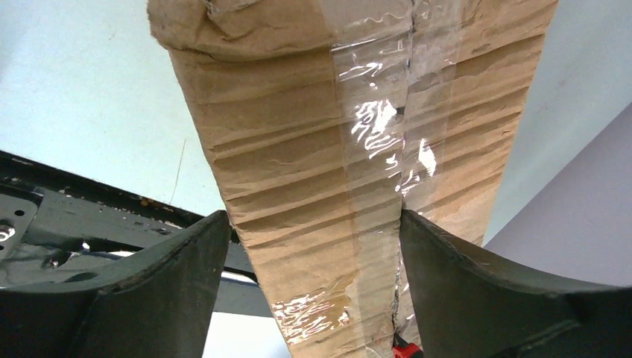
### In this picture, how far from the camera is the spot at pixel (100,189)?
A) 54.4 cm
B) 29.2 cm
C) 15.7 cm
B

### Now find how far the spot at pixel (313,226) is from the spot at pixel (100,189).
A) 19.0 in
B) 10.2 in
B

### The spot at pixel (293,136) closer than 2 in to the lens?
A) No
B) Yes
A

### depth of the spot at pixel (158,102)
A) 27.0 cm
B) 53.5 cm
A

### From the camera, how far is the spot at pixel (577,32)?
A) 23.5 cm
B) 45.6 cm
B

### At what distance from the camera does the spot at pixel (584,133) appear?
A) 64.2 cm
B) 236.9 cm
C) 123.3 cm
A

